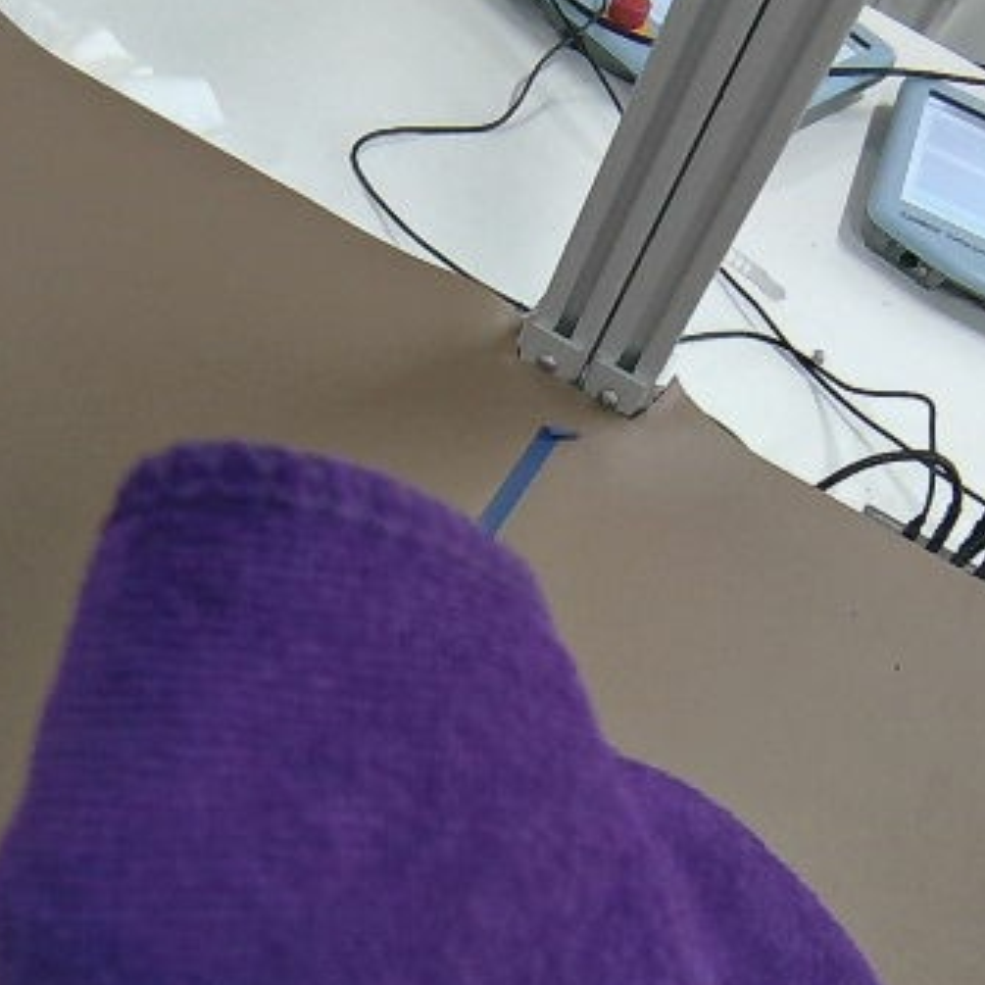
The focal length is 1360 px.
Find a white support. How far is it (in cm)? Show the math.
Location: (754, 36)
Opposite edges: (622, 122), (757, 194)
Size in pixels = √((757 - 622)² + (194 - 122)²) = 153 px
True size ≈ 6.0 cm
Distance = focal length · true size / size in pixels = 1360 · 6.0 / 153 = 53.3 cm
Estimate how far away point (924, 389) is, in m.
0.883
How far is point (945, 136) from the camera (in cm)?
101.0
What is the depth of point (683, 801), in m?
0.172
